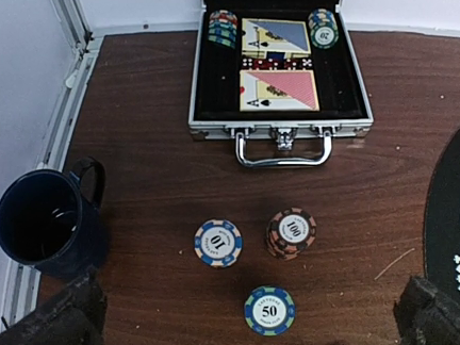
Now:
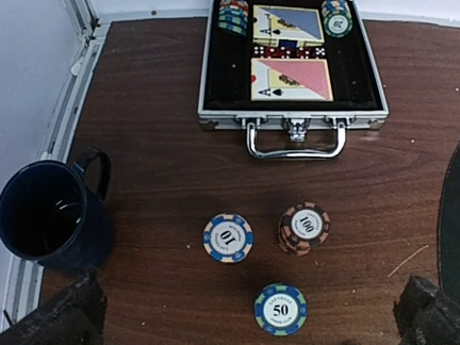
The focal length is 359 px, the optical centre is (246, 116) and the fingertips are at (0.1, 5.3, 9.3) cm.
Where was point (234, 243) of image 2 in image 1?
[223, 247]
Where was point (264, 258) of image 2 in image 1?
[254, 262]
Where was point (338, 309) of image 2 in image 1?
[326, 311]
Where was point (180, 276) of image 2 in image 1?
[172, 280]
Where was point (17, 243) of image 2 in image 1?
[15, 248]
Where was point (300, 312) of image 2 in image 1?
[289, 313]
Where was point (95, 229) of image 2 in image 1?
[90, 236]
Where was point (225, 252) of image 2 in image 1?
[215, 256]
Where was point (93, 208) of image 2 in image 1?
[88, 215]
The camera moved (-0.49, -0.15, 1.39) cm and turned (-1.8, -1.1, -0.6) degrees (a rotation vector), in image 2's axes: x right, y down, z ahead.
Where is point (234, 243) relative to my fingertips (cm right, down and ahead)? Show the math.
Match in image 1: (223, 247)
Lens distortion: small
With the camera's turn undone = (223, 247) rotated by (1.8, 1.1, 0.6) degrees = (229, 234)
Parallax in y = 234 - 243 = -9 px, too small to triangulate
Depth ≈ 27.6 cm
Right of the camera ≈ -1.0 cm
Down from the camera ≈ 10.2 cm
From the fingertips = (right, down, depth) - fingertips = (-1.0, 10.2, 27.6) - (0.1, 5.3, 9.3) = (-1.1, 4.9, 18.3) cm
Between the fingers? no
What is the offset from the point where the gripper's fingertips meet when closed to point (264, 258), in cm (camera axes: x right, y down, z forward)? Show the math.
Match in image 1: (254, 262)
Lens distortion: small
With the camera's turn undone = (254, 262) rotated by (1.8, 1.1, 0.6) degrees = (259, 249)
Parallax in y = 249 - 258 = -9 px, too small to triangulate
Depth ≈ 31.5 cm
Right of the camera ≈ 1.7 cm
Down from the camera ≈ 13.2 cm
From the fingertips = (right, down, depth) - fingertips = (1.7, 13.2, 31.5) - (0.1, 5.3, 9.3) = (1.6, 7.9, 22.2) cm
Between the fingers? no
